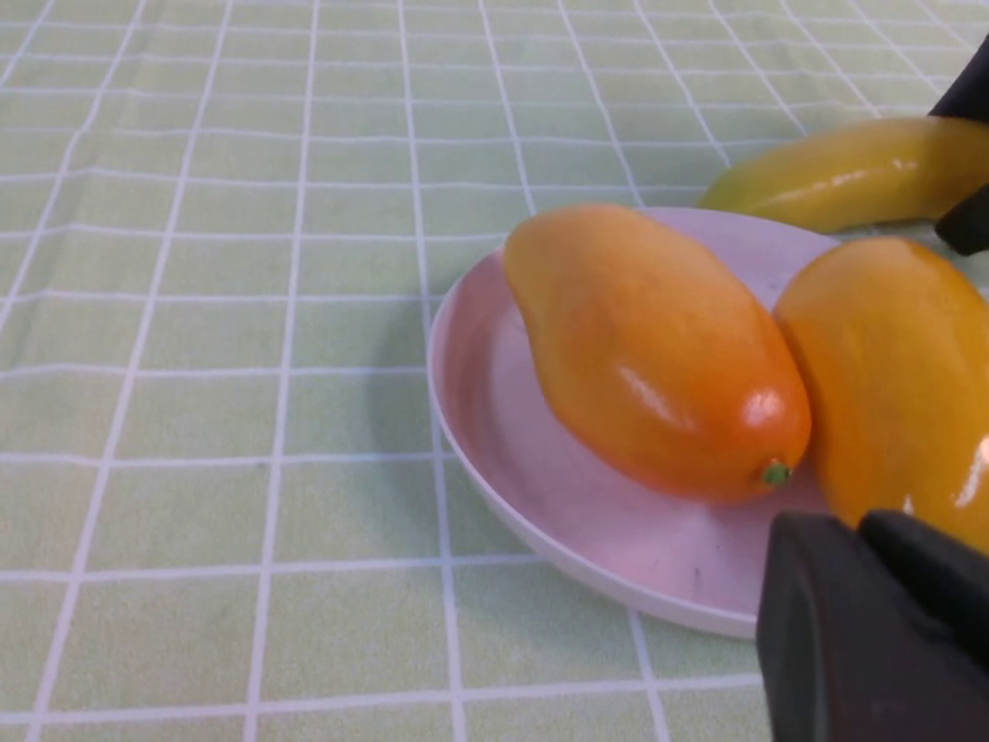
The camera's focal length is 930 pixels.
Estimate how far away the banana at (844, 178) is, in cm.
40.0
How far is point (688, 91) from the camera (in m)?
0.498
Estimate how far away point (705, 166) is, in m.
0.439
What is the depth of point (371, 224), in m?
0.383
